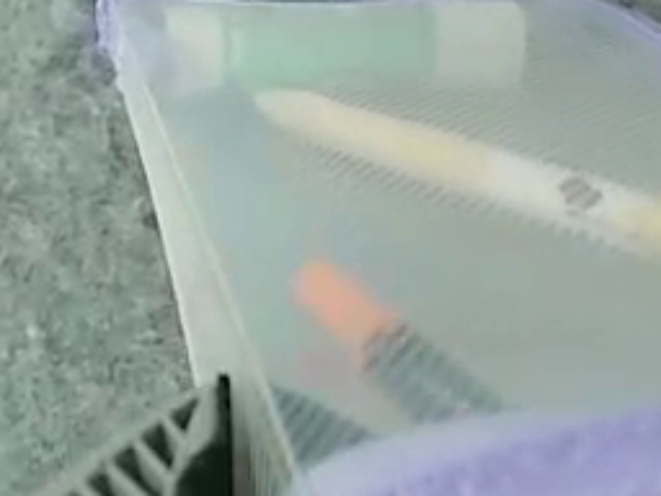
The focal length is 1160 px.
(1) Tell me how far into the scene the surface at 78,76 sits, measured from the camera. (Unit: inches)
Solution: 11 inches
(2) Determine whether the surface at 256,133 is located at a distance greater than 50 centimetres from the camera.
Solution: no
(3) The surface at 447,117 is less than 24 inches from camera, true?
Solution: yes
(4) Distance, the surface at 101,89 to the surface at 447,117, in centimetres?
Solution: 9 centimetres
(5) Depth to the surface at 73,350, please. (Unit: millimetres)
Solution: 274 millimetres
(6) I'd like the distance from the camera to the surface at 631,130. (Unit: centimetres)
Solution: 25 centimetres
